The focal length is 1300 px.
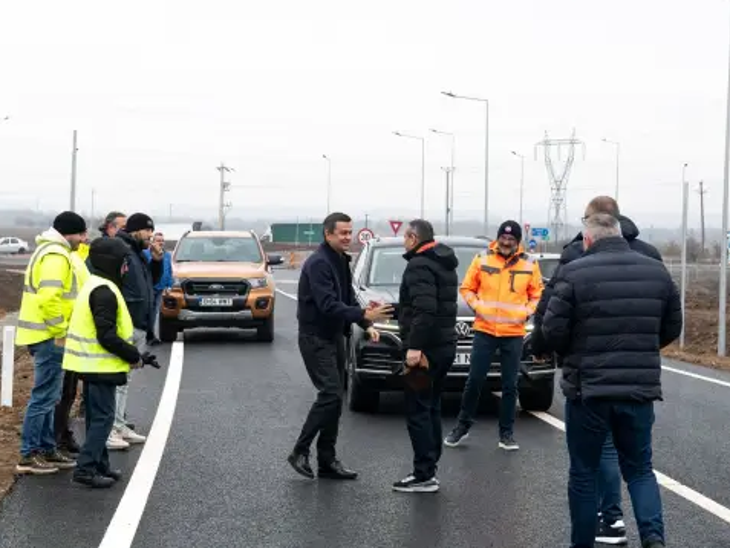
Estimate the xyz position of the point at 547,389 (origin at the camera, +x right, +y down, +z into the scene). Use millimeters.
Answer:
(1802, 1144, 12866)

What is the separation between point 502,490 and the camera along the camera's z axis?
8.89 metres

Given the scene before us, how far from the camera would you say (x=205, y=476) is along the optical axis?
9347 mm

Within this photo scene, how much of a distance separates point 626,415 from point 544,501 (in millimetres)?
2259

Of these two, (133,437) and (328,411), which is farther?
(133,437)

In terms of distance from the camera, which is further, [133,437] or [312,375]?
[133,437]

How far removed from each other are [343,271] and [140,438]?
277 cm

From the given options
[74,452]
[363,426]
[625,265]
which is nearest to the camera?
[625,265]

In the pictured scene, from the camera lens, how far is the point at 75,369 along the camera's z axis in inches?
351

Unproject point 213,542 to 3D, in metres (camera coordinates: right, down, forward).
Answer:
(-0.84, 1.50, 7.29)

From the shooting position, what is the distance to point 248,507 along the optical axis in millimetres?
8268

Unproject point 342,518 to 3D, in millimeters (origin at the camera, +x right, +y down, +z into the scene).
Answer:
(-140, 1490, 7974)

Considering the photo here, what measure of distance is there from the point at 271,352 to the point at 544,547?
13096 millimetres

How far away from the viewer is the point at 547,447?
1080cm

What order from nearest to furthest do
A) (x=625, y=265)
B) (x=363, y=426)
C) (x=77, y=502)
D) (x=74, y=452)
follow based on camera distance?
(x=625, y=265), (x=77, y=502), (x=74, y=452), (x=363, y=426)

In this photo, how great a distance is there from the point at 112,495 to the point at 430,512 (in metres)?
2.13

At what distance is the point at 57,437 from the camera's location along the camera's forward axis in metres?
10.1

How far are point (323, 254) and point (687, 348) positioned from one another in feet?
61.1

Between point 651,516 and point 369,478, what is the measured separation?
3.27 meters

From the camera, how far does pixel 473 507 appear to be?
27.3 ft

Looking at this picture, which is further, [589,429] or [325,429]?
[325,429]

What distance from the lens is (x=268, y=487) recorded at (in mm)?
8954

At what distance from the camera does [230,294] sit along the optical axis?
851 inches
